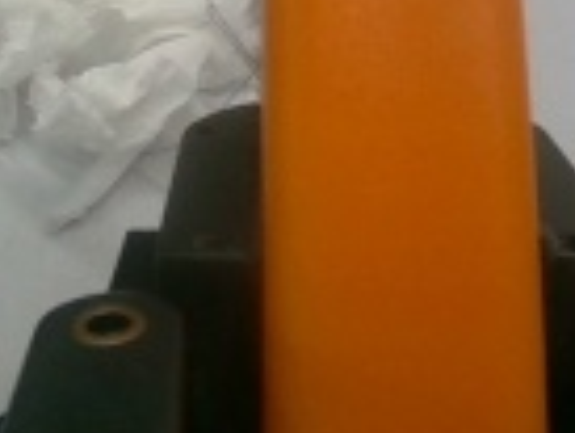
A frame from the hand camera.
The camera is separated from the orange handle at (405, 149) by 7.2 centimetres.
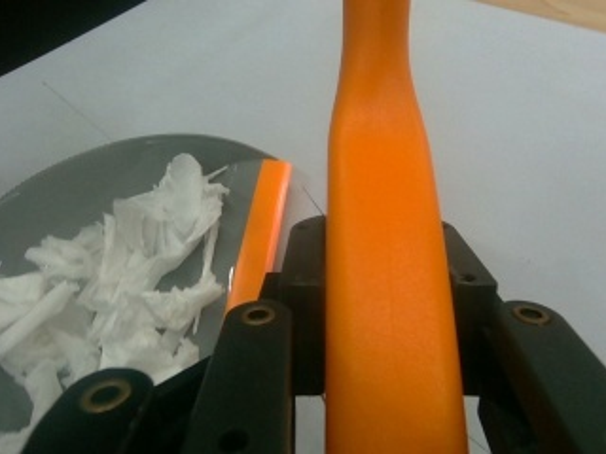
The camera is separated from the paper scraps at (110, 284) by 22.9 centimetres.
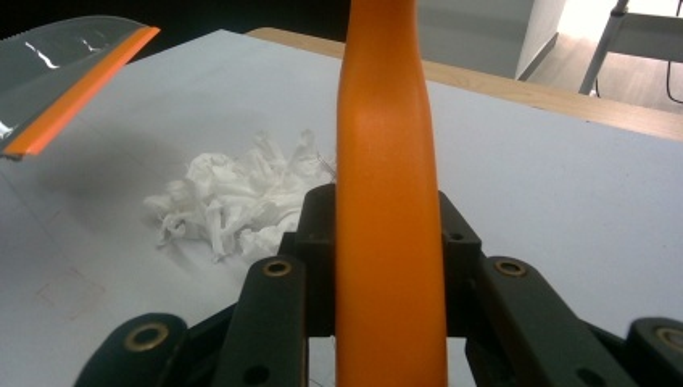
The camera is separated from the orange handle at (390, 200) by 7.5 centimetres.
